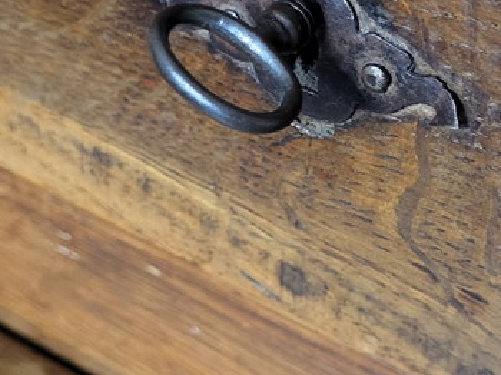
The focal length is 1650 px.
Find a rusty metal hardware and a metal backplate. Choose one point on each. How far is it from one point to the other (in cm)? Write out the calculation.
Rusty metal hardware: at (299, 56), depth ≈ 32.9 cm
Metal backplate: at (339, 52), depth ≈ 32.7 cm
Offset in the image plane ≈ 0.8 cm
Depth offset = 32.9 - 32.7 = 0.2 cm
Straight-line distance = √(offset in the image plane² + depth offset²) = √(0.8² + 0.2²) = 0.8 cm
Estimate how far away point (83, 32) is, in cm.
37.1
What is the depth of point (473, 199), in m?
0.331
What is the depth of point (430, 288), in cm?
35.3
